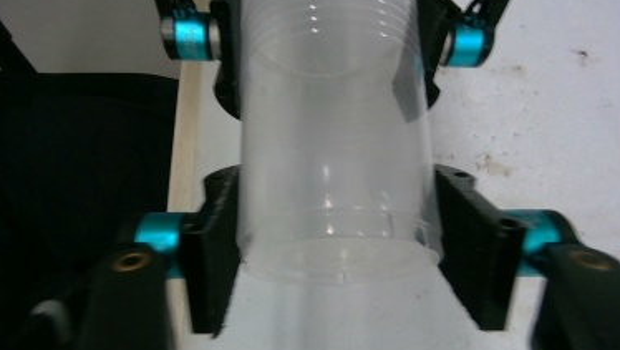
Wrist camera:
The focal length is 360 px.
Q1. Okay, the point at (289, 204) versus the point at (227, 146): which one's closer to the camera?
A1. The point at (289, 204)

Q2. When you look at this picture and think about how far things are from the camera, which would you say is nearer, the point at (488, 5) or the point at (70, 179)?
A2. The point at (488, 5)

Q3. Give me the range from the camera to the point at (156, 173). Spell it out.
A3. Thirty-four centimetres

